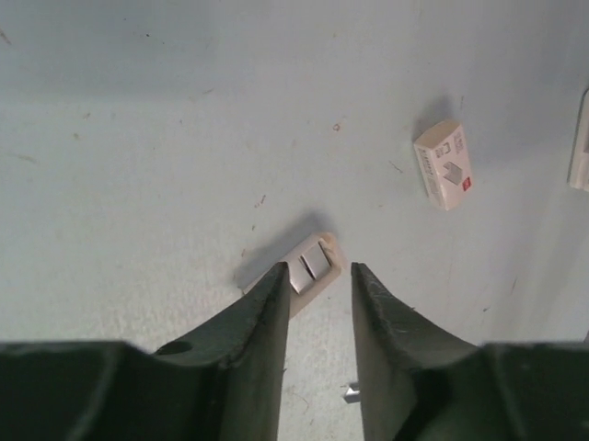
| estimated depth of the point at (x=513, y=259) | 15.4 inches |
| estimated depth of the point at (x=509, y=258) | 15.2 inches |
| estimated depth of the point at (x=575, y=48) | 12.1 inches |
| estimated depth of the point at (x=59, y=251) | 6.7 inches |
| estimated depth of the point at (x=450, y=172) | 9.9 inches |
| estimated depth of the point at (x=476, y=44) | 9.7 inches |
